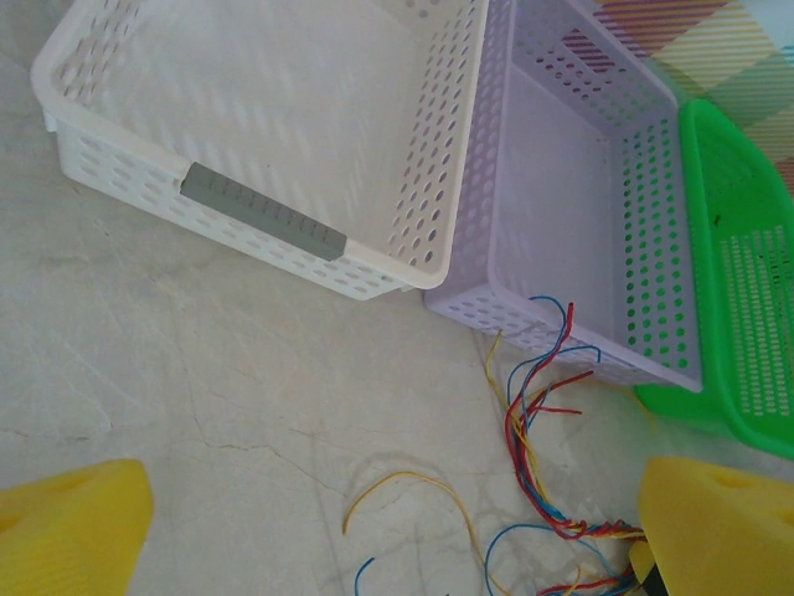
jaw alignment to the white basket @ <329, 106>: left: 4.5cm, up: 4.3cm
remaining fingertip advance to the white basket @ <329, 106>: 32.1cm
